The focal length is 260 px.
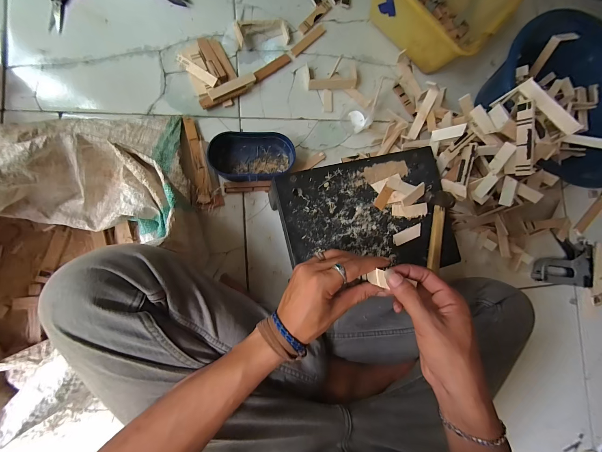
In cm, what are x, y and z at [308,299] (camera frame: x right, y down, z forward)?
(0.8, 8.1, 28.3)

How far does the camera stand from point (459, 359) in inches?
9.59

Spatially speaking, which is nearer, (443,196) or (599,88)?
(443,196)

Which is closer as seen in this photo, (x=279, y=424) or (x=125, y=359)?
(x=125, y=359)

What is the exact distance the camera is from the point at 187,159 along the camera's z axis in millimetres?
480

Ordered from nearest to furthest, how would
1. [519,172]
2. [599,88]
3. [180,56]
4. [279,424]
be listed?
[279,424] → [519,172] → [180,56] → [599,88]

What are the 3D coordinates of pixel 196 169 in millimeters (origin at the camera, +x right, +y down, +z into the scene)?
(-196, -106, 482)

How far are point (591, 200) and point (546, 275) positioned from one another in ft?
0.888

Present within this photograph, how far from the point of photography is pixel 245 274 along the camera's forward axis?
497 mm

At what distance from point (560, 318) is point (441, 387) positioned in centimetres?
63.4

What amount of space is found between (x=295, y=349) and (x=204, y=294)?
0.131 meters

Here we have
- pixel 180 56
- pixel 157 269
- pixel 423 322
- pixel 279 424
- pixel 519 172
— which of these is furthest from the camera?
pixel 180 56

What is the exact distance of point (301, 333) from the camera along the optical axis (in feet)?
0.956

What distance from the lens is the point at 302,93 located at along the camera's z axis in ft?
1.776

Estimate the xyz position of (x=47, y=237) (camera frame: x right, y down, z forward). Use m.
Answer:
(-0.421, 0.020, 0.427)

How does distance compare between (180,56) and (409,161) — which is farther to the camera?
(180,56)

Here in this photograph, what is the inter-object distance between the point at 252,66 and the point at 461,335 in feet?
1.908

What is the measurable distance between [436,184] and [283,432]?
0.435m

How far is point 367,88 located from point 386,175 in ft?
0.874

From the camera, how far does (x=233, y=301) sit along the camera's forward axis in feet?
1.159

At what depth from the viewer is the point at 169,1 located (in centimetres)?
50.1

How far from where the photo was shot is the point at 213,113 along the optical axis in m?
0.505

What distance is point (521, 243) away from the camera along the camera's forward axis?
1.937ft
